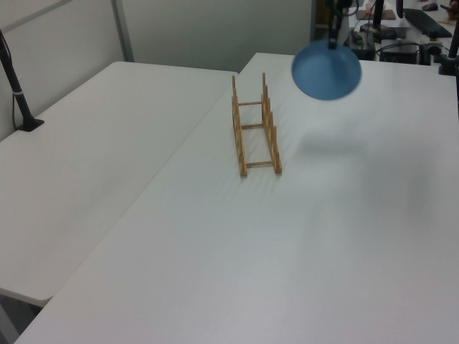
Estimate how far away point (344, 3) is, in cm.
114.8
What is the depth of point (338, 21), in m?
1.180
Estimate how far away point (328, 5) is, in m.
1.163
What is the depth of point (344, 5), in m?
1.152
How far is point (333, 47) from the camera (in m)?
1.269
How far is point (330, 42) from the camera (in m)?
1.252
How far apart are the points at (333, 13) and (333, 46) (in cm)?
11.2
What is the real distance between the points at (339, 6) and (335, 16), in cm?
3.1
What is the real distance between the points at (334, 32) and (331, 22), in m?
0.029
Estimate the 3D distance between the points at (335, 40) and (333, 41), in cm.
0.5
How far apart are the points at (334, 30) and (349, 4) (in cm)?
7.4
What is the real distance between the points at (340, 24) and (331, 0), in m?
0.082
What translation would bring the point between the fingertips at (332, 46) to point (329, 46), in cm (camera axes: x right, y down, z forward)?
-1.0, 0.2, -0.8
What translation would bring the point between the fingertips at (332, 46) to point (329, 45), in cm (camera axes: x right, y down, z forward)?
-1.1, 0.1, -0.9
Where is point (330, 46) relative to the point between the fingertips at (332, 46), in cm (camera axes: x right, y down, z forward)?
-0.7, 0.6, -1.3
